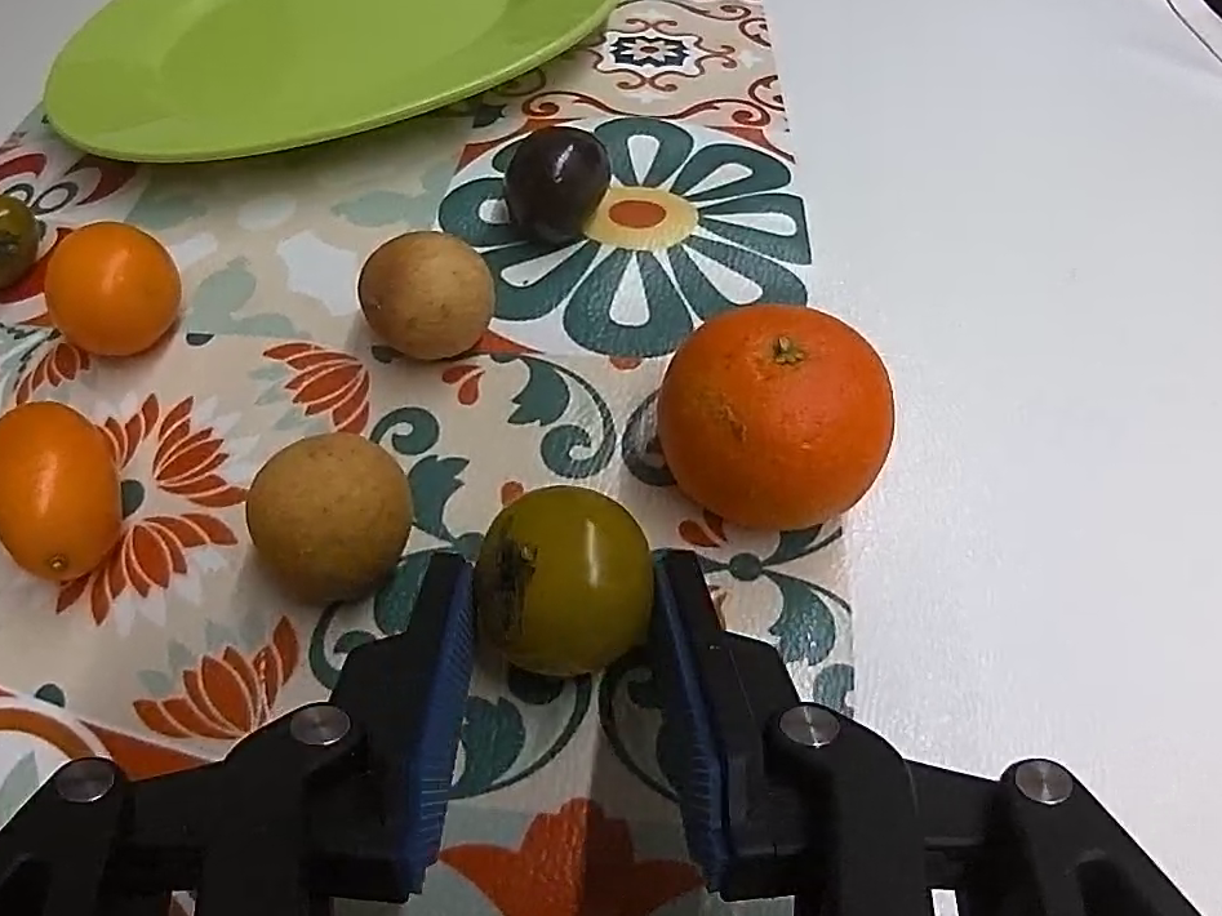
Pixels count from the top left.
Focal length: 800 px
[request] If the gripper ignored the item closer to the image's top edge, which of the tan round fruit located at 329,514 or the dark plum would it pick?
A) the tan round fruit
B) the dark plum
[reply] A
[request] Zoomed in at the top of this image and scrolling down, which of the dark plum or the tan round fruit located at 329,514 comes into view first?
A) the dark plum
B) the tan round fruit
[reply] A
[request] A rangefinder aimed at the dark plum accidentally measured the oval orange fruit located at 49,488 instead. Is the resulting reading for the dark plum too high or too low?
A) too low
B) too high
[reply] A
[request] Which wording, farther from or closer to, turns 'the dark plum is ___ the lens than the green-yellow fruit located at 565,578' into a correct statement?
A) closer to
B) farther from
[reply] B
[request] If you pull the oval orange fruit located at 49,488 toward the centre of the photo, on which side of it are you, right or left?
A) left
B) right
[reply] B
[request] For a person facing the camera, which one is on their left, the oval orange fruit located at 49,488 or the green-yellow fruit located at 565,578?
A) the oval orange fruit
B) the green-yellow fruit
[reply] B
